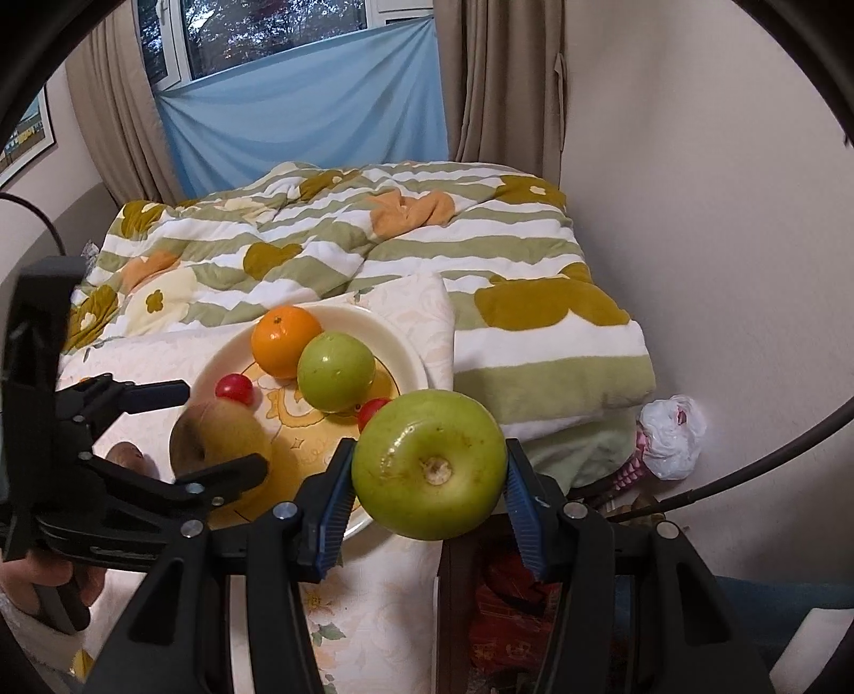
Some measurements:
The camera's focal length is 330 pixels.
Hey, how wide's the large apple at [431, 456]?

0.047 m

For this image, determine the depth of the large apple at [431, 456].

0.092 m

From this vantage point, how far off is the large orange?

0.222 m

